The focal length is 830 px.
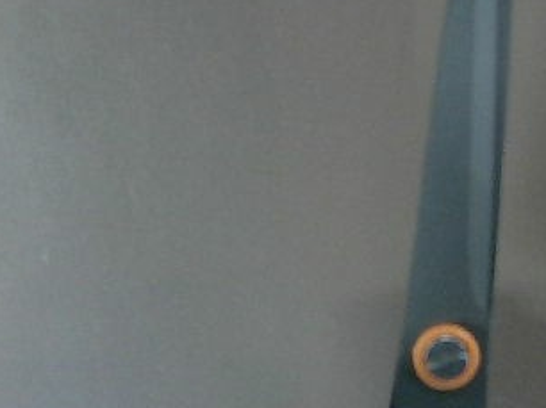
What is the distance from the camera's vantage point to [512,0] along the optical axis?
0.14m

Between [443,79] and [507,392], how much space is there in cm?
6.4

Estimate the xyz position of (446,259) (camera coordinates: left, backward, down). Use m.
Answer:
(-0.030, -0.143, 0.010)

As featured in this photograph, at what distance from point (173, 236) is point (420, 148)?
0.169 ft

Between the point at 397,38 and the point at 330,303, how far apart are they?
2.11 inches

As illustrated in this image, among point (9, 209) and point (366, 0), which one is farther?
point (9, 209)

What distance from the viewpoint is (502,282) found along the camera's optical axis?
157 mm

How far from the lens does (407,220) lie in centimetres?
15.8

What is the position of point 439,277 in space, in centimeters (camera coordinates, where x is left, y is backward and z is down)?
(-2.9, -14.3, 1.3)

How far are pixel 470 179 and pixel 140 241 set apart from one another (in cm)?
6.7

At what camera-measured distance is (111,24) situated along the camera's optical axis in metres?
0.16

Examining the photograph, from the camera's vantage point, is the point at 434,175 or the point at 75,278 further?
the point at 75,278

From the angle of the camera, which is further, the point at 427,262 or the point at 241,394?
the point at 241,394

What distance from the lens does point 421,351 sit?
0.450ft

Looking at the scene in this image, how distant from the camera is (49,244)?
17.2 cm

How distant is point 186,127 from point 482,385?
73mm

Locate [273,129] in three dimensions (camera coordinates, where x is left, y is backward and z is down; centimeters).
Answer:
(0.0, -15.9, -1.4)

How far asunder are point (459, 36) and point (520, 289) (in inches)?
1.99

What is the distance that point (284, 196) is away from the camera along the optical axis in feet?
0.53

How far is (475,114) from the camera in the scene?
0.14 metres

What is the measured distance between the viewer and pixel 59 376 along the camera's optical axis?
178 mm
